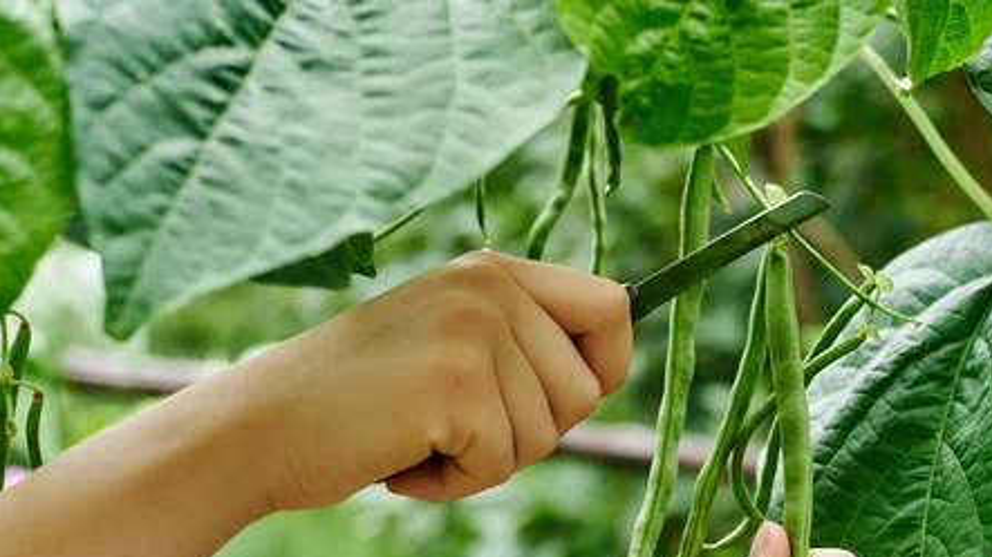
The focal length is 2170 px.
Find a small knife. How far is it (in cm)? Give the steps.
Pixel: (722, 251)
Endpoints: (632, 305), (820, 197)
Apparent span = √((820 − 632)² + (305 − 197)²) = 217 px
Actual span ≈ 5.8 cm
Depth = focal length × actual span ÷ apparent span = 2170 × 5.8 ÷ 217 = 58.0 cm
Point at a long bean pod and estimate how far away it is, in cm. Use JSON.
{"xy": [661, 461], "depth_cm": 61.7}
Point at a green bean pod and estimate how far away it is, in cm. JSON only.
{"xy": [793, 477], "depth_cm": 59.7}
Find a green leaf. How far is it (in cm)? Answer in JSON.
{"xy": [930, 444], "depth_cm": 61.5}
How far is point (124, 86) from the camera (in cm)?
46.4
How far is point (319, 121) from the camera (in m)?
0.473
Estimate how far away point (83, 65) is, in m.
0.462
